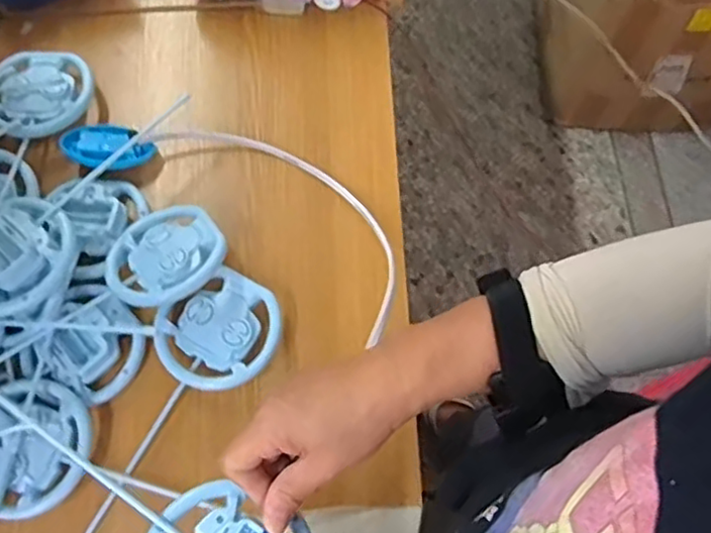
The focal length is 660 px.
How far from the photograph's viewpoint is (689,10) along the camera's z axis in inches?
43.69

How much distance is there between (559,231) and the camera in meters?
1.389

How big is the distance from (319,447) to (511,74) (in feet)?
4.215

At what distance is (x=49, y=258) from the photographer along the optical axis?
1.734 ft

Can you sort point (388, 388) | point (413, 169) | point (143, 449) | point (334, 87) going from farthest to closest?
point (413, 169) → point (334, 87) → point (143, 449) → point (388, 388)

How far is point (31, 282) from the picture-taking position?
53.6 cm

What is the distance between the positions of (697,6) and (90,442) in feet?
3.706

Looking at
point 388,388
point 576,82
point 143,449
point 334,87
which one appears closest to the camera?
point 388,388

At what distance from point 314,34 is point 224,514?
1.583 feet

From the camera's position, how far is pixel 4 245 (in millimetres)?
532

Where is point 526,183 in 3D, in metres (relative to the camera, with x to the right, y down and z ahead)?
(0.366, -0.178, 1.415)

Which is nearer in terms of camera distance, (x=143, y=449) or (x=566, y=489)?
(x=566, y=489)

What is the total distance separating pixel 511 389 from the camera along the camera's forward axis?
1.387ft

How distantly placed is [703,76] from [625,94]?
141mm

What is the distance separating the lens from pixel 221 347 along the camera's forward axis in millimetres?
549

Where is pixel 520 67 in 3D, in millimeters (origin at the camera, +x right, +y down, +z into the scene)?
(369, -446, 1480)

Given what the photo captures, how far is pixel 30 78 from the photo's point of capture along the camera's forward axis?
0.632m

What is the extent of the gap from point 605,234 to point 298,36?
0.934 meters

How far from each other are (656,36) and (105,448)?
3.697 ft

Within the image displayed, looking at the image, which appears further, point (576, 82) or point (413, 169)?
point (413, 169)

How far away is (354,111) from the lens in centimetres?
64.4

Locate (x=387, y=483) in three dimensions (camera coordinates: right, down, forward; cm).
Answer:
(2.6, 17.4, 53.2)

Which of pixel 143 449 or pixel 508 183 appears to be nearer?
pixel 143 449
